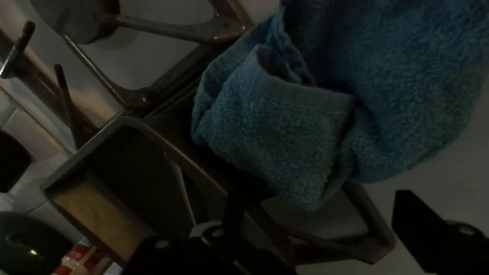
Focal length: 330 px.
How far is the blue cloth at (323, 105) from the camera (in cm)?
20.5
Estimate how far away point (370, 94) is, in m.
0.20
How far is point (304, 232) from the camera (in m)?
0.36
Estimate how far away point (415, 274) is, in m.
0.33
